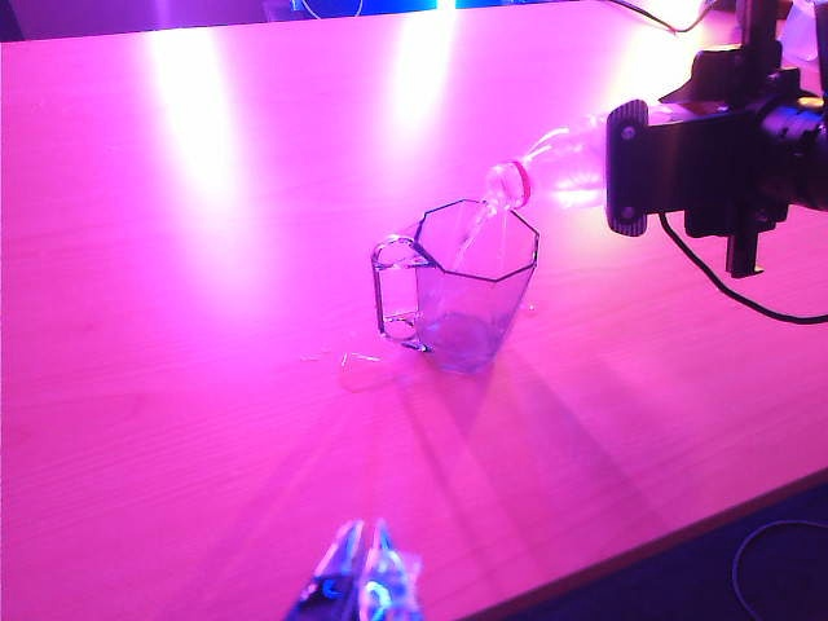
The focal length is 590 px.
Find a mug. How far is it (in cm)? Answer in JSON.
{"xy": [449, 278], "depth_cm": 35.5}
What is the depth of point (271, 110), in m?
0.668
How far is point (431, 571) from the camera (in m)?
0.333
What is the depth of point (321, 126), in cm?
65.4
